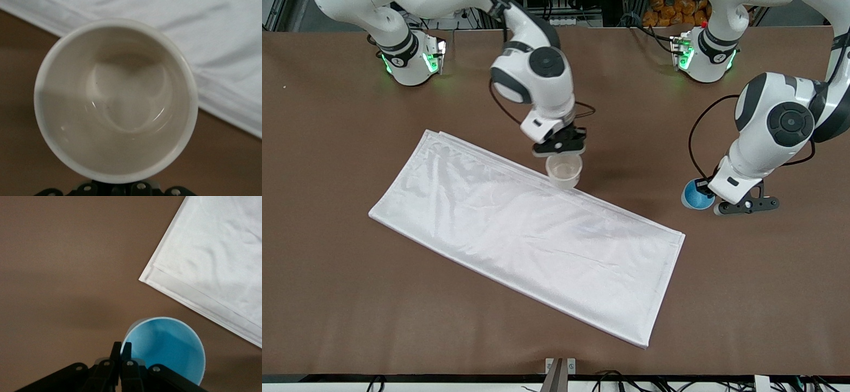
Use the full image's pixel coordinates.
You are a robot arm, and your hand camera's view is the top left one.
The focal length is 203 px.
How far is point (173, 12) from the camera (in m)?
0.28
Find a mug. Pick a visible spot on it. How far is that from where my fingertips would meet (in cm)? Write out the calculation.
Where the fingertips would meet: pixel (119, 170), depth ~ 16.4 cm
Mug: pixel (115, 101), depth ~ 20.0 cm
Forward = object depth - fingertip depth = 20.0 - 16.4 = 3.6 cm
Right of the fingertips ~ -0.6 cm
Down from the fingertips ~ -5.5 cm
Total distance = sqrt(forward**2 + right**2 + down**2) = sqrt(3.6**2 + (-0.6)**2 + (-5.5)**2) = 6.6 cm
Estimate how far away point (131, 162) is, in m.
0.14
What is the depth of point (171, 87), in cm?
18.5
